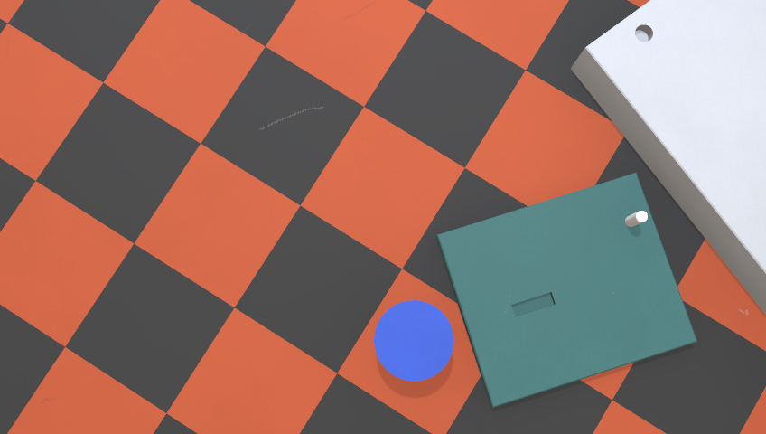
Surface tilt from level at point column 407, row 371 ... 0°
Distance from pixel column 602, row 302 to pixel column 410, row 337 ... 3 inches
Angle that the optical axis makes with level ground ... 82°
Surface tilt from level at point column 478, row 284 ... 0°
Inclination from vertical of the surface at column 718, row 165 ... 90°
